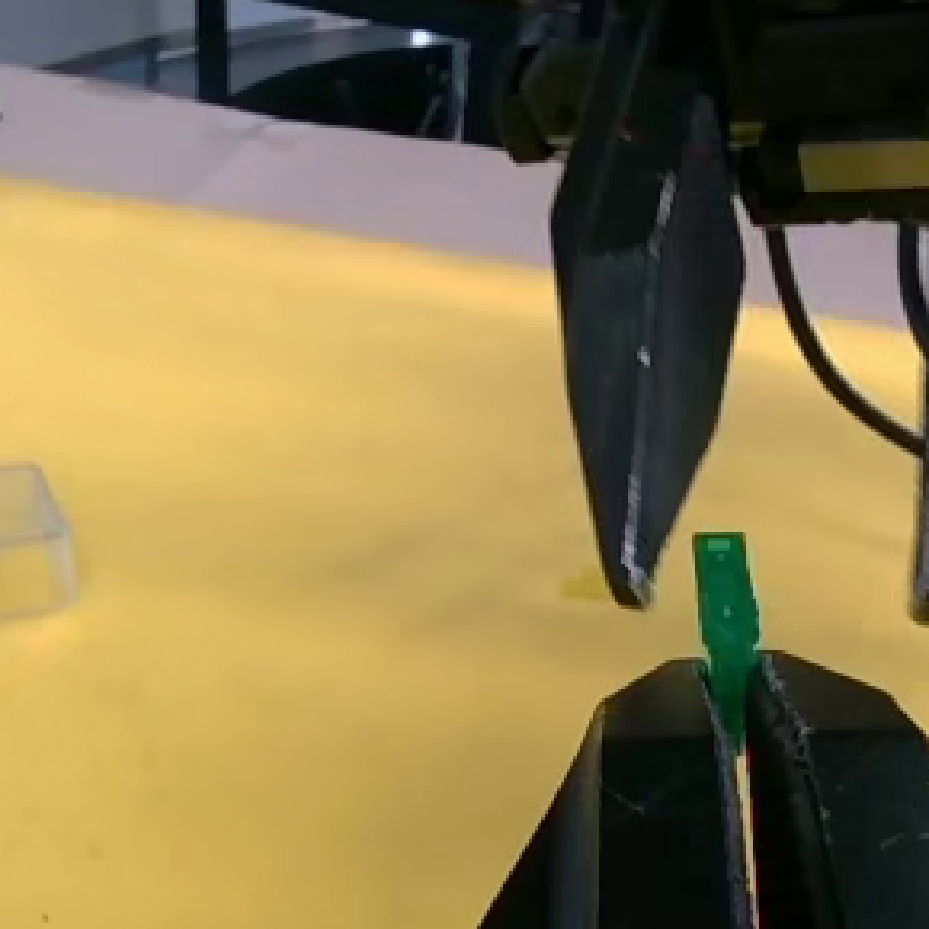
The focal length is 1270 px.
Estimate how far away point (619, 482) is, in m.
0.111
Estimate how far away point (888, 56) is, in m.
0.140
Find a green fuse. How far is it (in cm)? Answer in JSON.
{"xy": [722, 603], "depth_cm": 9.6}
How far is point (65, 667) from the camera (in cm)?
28.5
